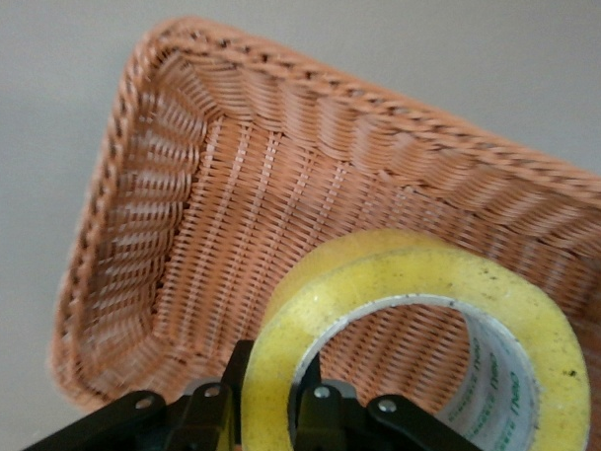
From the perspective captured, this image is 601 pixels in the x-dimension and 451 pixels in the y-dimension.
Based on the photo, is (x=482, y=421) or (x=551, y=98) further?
(x=551, y=98)

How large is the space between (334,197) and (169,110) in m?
0.118

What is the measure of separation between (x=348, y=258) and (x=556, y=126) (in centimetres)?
20.6

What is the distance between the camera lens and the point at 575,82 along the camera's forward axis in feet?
0.793

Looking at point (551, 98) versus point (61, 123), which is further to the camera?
point (61, 123)

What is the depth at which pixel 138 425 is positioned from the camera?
0.102m

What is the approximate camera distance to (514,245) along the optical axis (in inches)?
9.98

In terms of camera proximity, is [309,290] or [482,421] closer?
[309,290]

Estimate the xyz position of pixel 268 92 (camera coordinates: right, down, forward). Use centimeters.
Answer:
(-1.8, -7.7, 22.3)

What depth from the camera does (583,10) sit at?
236 millimetres

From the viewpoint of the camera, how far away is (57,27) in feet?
0.888

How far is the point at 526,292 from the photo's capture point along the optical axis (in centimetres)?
11.8

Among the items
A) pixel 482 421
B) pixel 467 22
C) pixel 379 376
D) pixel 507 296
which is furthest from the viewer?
pixel 379 376

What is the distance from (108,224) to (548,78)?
28.8 cm

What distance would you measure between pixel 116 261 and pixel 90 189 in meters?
0.051

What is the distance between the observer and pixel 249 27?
0.258m

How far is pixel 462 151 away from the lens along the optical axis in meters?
0.202

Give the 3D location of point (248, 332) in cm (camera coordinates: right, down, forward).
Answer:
(-3.9, 7.9, 28.1)

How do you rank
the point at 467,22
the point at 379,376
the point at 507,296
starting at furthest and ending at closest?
the point at 379,376 > the point at 467,22 > the point at 507,296

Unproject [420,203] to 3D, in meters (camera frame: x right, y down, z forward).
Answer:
(0.081, -0.015, 0.257)

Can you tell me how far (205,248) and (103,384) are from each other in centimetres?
11.1

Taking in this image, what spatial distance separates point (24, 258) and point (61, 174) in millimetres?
76

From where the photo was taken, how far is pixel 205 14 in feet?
0.852
